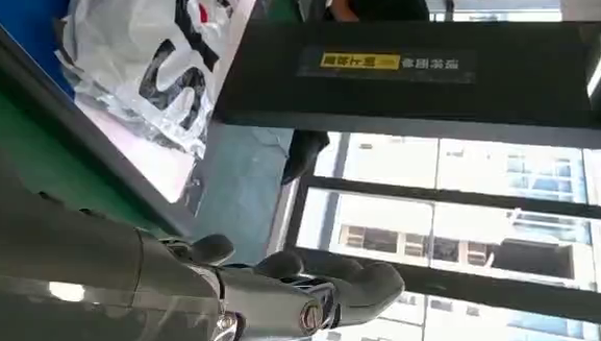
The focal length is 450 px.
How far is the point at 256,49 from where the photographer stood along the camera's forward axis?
1.685 feet

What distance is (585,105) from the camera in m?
0.404

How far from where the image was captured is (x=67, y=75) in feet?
0.868

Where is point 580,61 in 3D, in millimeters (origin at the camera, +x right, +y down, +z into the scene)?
(261, -103, 422)

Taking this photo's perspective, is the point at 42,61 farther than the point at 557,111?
No

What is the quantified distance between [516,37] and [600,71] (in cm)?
8.0

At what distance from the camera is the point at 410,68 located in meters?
0.461

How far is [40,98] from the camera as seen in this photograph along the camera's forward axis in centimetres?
25.4

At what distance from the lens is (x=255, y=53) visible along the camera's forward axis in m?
0.511

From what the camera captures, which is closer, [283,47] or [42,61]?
[42,61]

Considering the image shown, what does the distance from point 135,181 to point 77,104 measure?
8.5 centimetres

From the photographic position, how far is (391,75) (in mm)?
463

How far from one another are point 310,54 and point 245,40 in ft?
0.279

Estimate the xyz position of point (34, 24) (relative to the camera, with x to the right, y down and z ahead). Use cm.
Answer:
(-14.8, -8.1, 24.0)

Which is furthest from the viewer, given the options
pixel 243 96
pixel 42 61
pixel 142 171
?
pixel 243 96

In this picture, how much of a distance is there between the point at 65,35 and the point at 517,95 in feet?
1.246

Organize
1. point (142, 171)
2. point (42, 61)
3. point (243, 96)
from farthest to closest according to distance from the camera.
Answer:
point (243, 96), point (142, 171), point (42, 61)

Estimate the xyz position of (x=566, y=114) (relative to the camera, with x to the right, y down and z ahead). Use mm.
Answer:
(236, -50, 405)

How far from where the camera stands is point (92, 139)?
11.64 inches

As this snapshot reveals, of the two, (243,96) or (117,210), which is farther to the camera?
(243,96)

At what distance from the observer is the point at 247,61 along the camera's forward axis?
50.9cm

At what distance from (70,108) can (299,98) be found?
25.0cm

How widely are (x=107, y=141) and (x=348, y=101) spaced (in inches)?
9.61
